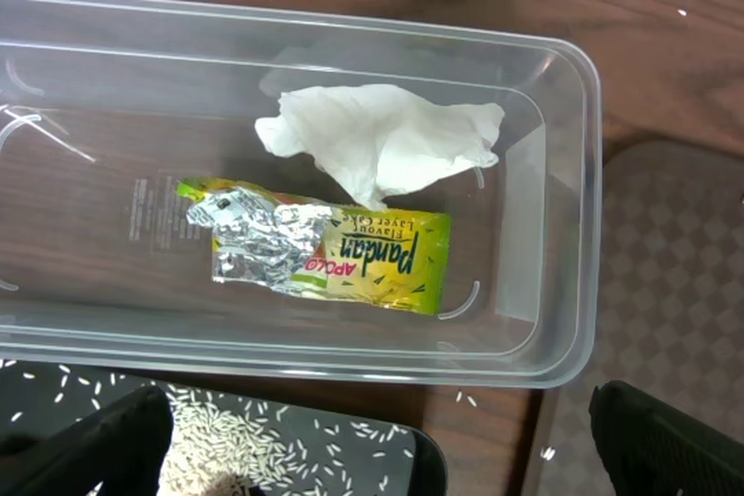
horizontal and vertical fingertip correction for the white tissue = 3 mm right and 25 mm up
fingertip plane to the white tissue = 136 mm
